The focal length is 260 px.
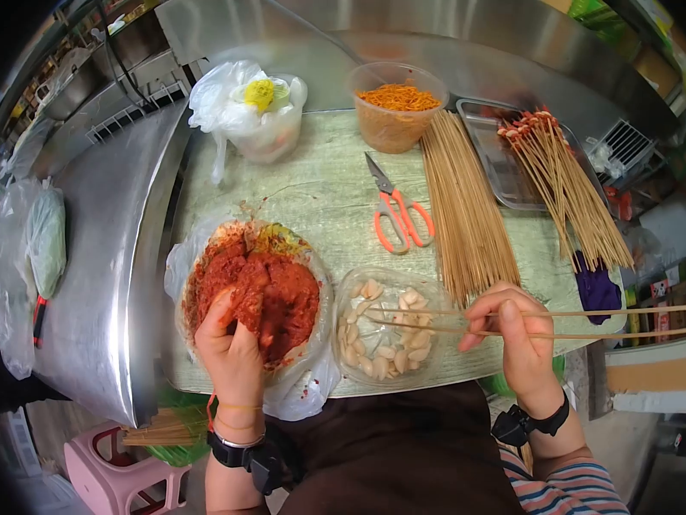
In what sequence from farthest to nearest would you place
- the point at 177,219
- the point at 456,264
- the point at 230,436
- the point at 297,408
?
the point at 177,219 > the point at 456,264 > the point at 297,408 > the point at 230,436

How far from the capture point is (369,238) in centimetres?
40.9

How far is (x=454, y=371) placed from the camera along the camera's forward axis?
1.105 ft

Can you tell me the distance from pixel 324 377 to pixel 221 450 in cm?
16.6

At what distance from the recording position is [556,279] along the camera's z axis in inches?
14.79

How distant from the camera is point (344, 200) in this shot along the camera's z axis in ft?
1.416

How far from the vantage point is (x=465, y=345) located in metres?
0.216

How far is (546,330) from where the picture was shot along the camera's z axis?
162 mm

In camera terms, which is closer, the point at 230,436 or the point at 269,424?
the point at 230,436

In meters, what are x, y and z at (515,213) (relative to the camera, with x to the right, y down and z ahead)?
(0.328, -0.089, 0.422)

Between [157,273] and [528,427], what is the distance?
1.854 ft

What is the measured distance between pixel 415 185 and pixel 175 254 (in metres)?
0.417

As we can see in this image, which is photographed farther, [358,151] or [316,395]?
[358,151]

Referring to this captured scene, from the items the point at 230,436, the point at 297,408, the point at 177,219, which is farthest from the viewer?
the point at 177,219

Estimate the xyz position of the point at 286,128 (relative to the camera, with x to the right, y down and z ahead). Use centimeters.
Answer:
(-9.9, -22.1, 40.8)

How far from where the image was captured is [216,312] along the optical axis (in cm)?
21.3

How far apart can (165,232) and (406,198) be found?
1.389 feet

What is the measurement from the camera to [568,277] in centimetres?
37.5

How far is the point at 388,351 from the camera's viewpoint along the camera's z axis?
0.326 meters

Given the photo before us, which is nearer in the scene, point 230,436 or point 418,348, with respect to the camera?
point 230,436

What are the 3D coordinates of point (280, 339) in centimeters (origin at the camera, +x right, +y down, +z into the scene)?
(-7.8, 10.0, 30.7)

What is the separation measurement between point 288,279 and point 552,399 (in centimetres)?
33.3

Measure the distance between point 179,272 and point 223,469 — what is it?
0.292 meters
